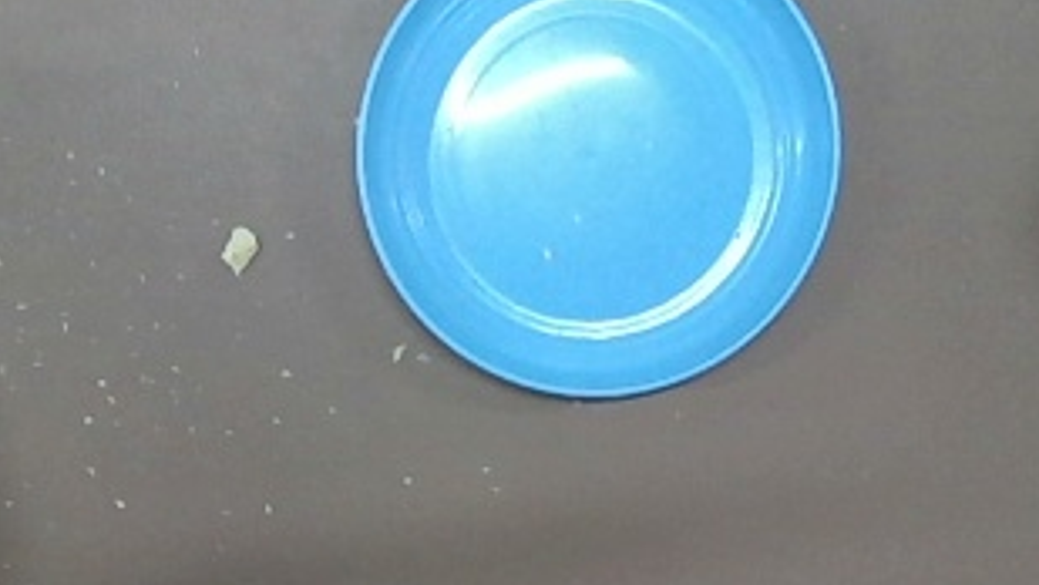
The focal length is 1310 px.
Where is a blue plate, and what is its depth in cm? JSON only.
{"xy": [600, 129], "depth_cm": 54.4}
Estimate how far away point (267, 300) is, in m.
0.562
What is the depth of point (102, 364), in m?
0.565
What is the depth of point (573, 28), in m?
0.537
